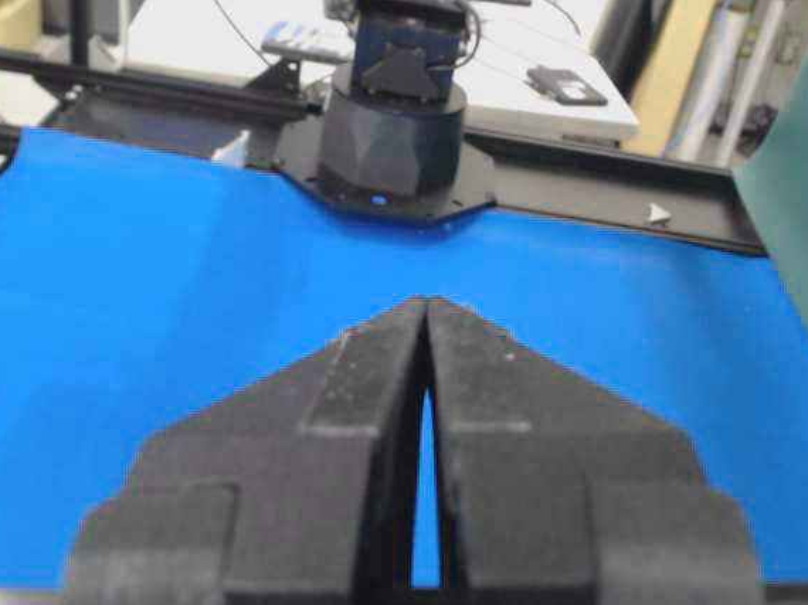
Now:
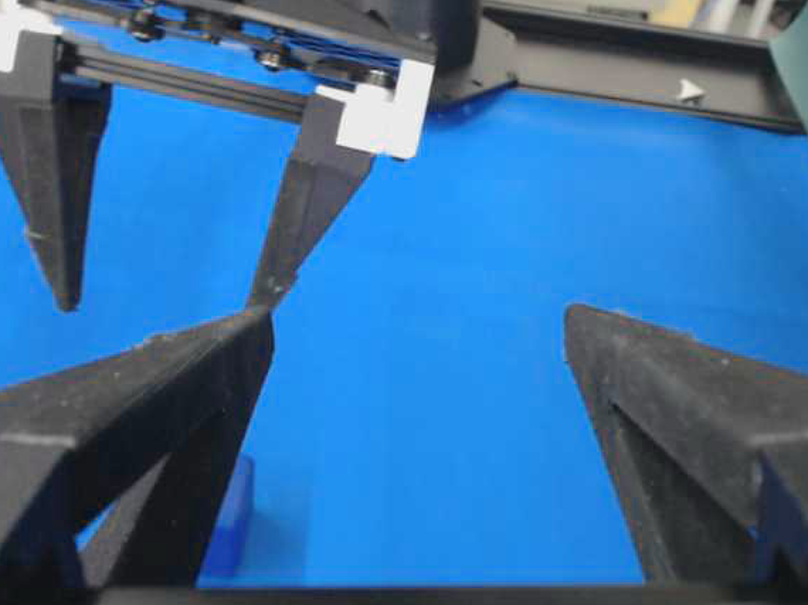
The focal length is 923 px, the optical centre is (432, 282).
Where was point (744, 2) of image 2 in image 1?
[713, 131]
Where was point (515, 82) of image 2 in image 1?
[493, 203]
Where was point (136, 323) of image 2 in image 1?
[127, 422]
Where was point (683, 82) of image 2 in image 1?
[652, 206]
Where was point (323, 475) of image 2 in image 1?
hidden
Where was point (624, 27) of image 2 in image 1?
[598, 154]
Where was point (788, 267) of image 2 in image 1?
[751, 381]
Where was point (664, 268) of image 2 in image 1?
[633, 380]
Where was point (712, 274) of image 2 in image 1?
[679, 387]
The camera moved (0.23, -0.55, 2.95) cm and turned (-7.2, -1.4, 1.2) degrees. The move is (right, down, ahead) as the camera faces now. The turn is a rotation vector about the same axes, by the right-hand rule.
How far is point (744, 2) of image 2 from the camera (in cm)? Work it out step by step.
Same point in image 1: (713, 131)
Lens distortion: small
Corrected for the turn = (713, 131) rotated by (7.2, 1.4, -1.2) degrees = (742, 1)
Parallax in x = 742 - 744 = -2 px, too small to triangulate
Depth ≈ 263.6 cm
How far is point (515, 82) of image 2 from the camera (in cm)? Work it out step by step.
Same point in image 1: (493, 203)
Lens distortion: small
Corrected for the turn = (493, 203) rotated by (7.2, 1.4, -1.2) degrees = (514, 82)
Parallax in x = 514 - 515 = -1 px, too small to triangulate
Depth ≈ 75.7 cm
